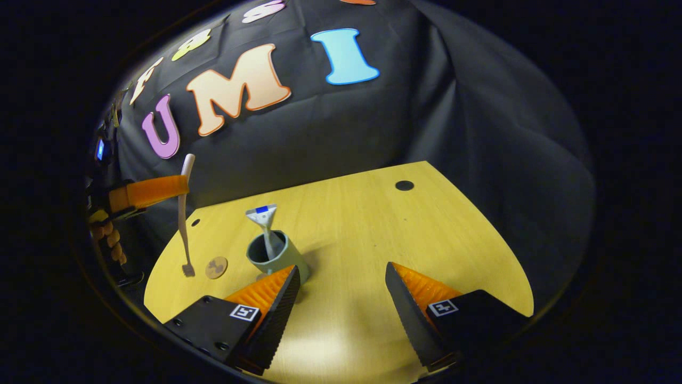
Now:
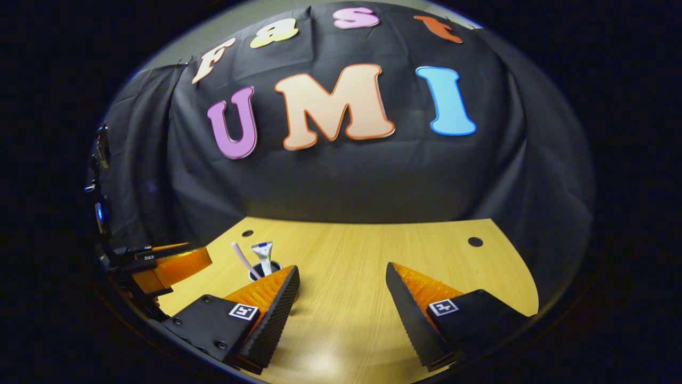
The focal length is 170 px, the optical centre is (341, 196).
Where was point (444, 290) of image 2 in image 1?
on the gripper
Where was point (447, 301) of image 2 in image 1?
on the gripper
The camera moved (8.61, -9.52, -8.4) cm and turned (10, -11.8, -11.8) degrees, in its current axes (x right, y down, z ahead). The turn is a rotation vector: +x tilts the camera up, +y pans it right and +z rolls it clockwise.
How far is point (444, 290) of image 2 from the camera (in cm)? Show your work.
Match in image 1: it moves with the camera, so can't triangulate
Estimated depth ≈ 8.6 cm
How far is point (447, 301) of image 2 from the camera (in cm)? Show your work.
Match in image 1: it moves with the camera, so can't triangulate
Estimated depth ≈ 6.5 cm
